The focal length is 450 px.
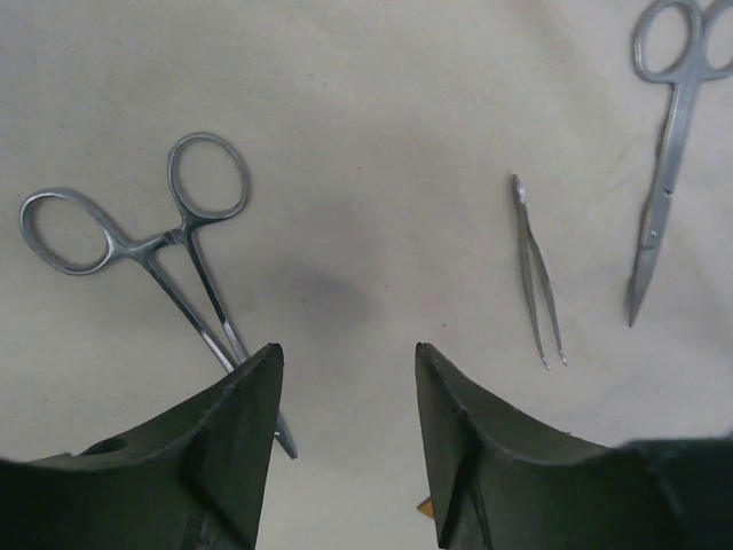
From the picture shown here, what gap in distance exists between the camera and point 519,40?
0.148 metres

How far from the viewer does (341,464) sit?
0.211 m

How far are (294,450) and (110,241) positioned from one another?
0.383ft

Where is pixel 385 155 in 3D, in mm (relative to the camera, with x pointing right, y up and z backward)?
(4, 43, -154)

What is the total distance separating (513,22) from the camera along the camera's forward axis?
0.477 feet

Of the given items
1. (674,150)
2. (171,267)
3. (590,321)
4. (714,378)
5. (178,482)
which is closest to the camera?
(178,482)

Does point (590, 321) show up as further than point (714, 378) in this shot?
No

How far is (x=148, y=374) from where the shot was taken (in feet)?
0.549

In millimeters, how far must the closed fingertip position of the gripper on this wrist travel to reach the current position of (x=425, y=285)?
48

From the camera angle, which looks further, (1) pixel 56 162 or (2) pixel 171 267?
(2) pixel 171 267

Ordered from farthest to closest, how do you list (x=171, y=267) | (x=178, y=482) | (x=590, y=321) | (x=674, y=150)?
1. (x=590, y=321)
2. (x=674, y=150)
3. (x=171, y=267)
4. (x=178, y=482)

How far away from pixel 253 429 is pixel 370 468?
0.126m

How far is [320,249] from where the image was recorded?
163 millimetres

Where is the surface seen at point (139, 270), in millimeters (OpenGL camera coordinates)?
(-80, 3, -150)

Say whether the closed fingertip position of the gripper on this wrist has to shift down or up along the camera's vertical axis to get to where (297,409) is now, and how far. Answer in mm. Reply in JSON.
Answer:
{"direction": "down", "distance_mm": 32}

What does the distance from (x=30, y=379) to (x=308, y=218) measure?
0.115 m

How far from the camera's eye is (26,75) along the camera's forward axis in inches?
4.76

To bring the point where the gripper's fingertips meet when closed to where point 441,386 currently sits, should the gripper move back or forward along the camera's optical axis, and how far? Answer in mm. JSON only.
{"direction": "back", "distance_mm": 43}

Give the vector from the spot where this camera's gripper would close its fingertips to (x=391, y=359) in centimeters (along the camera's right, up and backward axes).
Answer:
(1.6, -1.0, -4.3)

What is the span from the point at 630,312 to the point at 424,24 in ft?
0.531

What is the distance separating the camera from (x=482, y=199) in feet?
0.558

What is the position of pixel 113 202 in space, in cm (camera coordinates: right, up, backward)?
(-8.2, 2.4, -14.0)

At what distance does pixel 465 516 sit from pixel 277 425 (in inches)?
5.07

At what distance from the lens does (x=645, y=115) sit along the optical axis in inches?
6.75

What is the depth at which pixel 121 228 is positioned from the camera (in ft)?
0.471

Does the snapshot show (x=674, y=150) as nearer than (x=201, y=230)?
No

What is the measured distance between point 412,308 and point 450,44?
0.097 metres
